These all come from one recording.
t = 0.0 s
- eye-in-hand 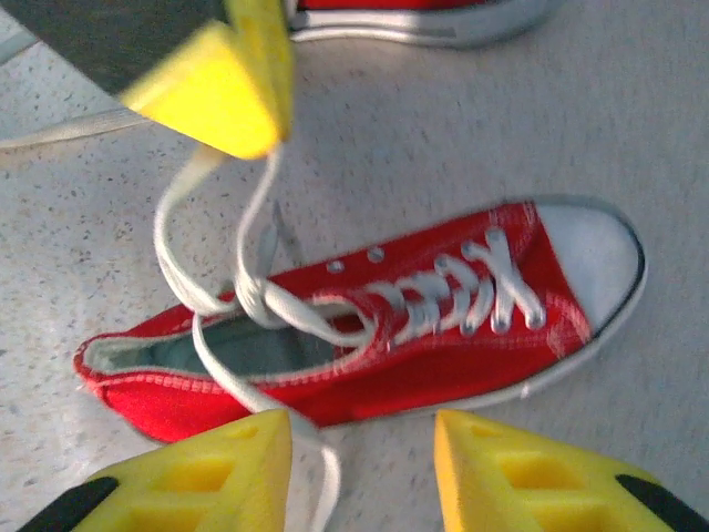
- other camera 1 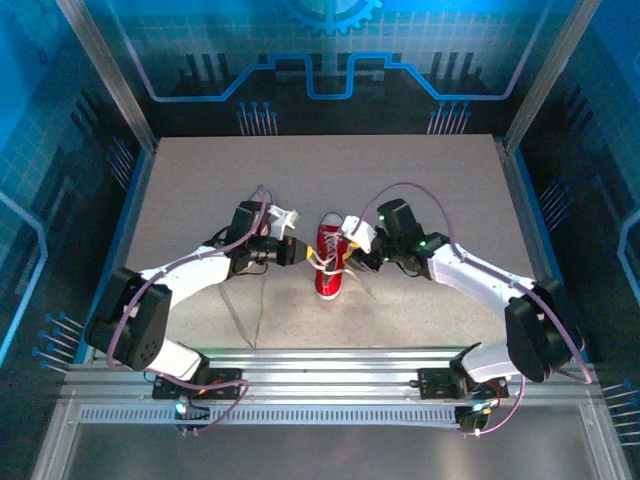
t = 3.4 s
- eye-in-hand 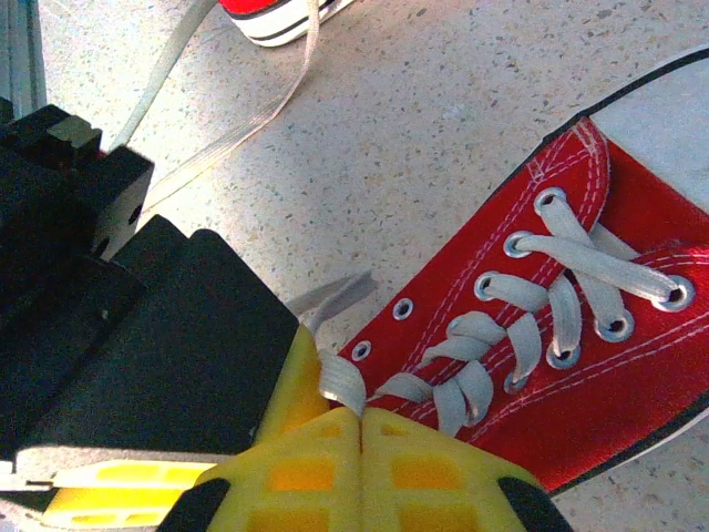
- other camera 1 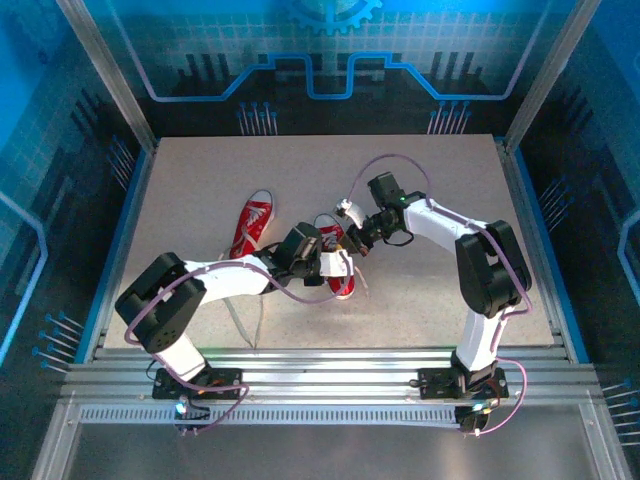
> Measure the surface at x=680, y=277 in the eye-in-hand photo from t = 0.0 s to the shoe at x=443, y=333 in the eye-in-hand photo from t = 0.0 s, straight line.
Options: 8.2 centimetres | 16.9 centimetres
16.9 centimetres
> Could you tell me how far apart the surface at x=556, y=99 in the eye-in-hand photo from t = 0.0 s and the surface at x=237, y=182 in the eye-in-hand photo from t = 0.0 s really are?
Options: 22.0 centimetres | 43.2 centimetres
22.0 centimetres
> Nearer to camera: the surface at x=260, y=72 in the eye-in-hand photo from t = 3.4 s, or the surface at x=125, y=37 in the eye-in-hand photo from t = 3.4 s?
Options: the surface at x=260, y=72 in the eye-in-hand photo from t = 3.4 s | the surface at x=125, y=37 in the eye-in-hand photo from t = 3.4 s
the surface at x=260, y=72 in the eye-in-hand photo from t = 3.4 s
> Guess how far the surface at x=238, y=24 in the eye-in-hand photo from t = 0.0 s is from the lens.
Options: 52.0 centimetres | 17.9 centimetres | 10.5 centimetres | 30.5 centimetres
10.5 centimetres
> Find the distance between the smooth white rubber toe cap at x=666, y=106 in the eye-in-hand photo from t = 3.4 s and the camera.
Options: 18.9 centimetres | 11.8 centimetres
11.8 centimetres
